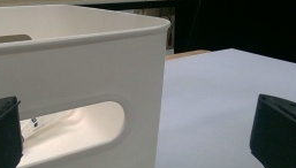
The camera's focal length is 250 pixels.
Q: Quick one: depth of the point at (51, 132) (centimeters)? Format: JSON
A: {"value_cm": 28.9}
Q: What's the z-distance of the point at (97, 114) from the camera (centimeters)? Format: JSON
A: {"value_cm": 30.5}
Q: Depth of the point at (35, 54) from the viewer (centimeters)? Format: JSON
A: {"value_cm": 10.4}
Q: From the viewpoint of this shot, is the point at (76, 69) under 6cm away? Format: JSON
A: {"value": false}
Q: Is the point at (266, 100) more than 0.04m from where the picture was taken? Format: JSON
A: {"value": true}
